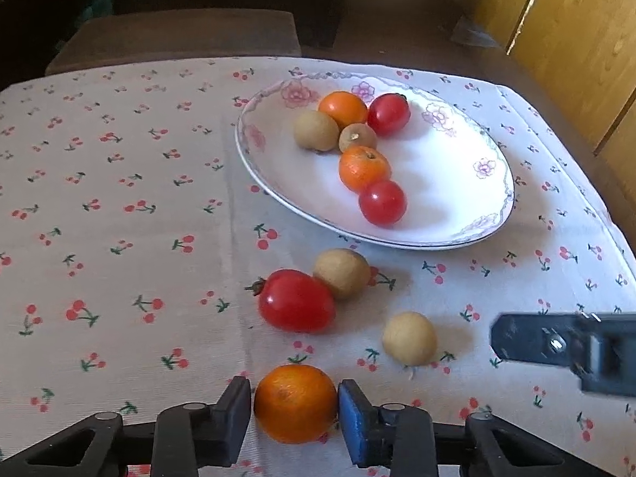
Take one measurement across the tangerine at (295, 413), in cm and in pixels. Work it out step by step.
Actual size ≈ 3.0 cm
Edge pixels: (295, 364), (295, 443)
Size in the image = 443 - 364 = 79 px
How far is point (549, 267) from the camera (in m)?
0.246
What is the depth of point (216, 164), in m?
0.261
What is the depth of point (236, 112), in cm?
30.2
